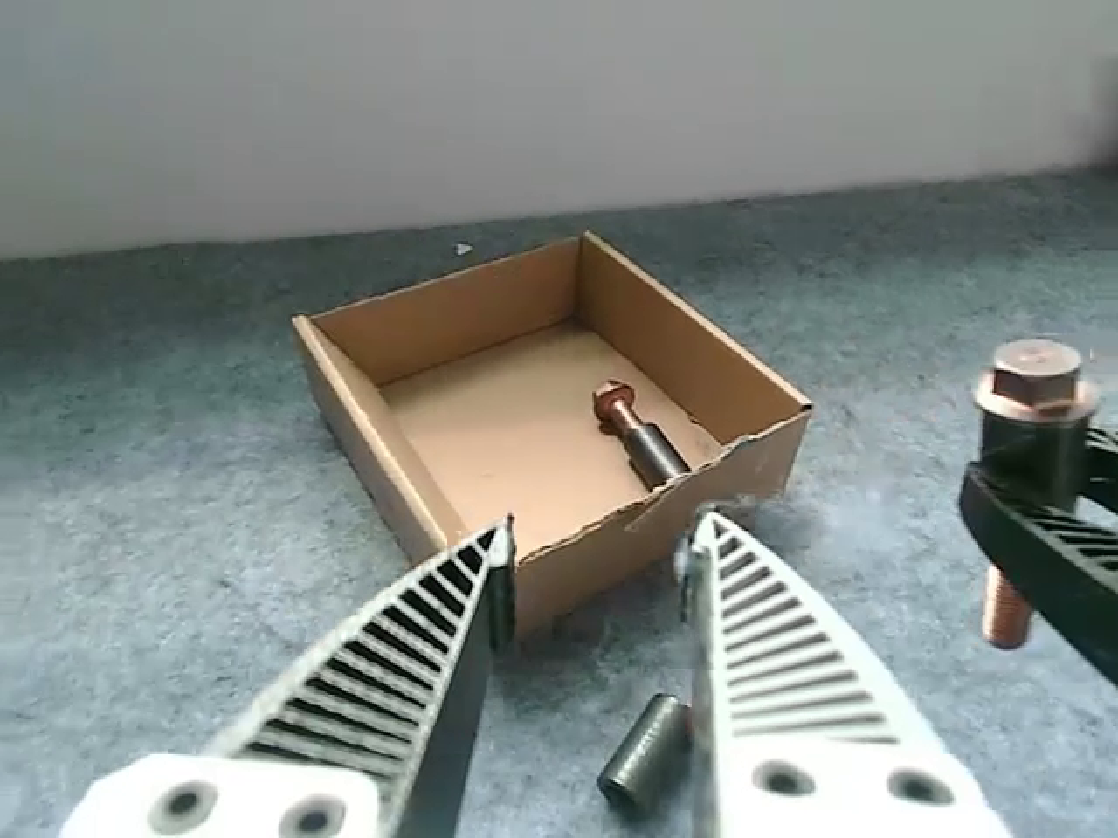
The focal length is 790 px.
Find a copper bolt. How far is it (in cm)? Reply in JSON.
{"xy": [615, 397], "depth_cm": 35.4}
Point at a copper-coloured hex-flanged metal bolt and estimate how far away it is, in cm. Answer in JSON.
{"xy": [1035, 400], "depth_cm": 14.5}
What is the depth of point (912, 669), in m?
0.278
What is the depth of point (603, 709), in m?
0.265
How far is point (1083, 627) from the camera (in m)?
0.132
